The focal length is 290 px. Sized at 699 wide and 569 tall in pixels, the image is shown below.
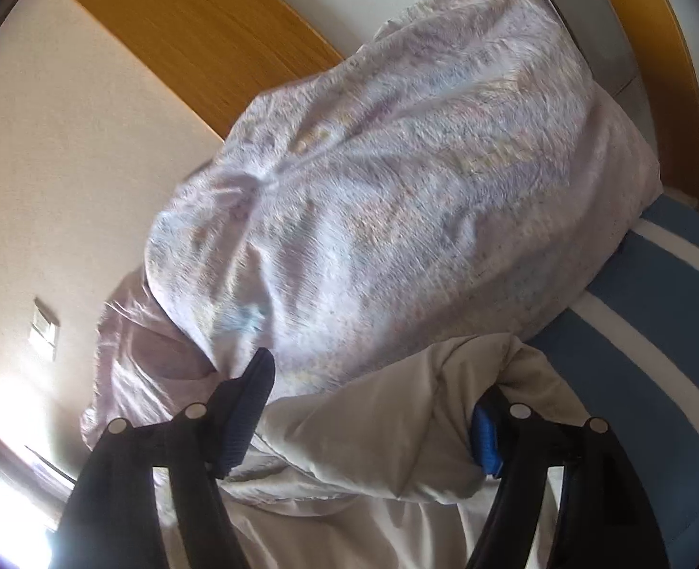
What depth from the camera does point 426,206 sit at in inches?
6.95

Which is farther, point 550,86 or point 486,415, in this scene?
point 550,86

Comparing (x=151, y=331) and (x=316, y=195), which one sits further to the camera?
(x=151, y=331)

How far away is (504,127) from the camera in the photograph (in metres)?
0.159

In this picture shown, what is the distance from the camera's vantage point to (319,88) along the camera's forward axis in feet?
0.529

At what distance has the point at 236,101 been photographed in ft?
0.810

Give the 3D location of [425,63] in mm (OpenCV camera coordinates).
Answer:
(55, -163, 165)

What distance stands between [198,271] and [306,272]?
9.4 cm

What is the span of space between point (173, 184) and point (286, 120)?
0.667ft

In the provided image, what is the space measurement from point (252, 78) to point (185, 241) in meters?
0.183

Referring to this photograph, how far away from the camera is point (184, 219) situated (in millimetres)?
212

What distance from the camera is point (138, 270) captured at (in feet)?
0.975

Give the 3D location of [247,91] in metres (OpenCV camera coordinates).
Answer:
(-0.108, -0.201, 0.243)

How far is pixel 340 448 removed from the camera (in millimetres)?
88

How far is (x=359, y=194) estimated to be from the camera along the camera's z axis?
0.596ft

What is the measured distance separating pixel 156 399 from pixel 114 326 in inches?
4.51

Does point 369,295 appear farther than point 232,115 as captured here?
No

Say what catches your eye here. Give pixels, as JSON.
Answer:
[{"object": "window", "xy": [12, 507]}, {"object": "wooden headboard", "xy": [206, 34]}]
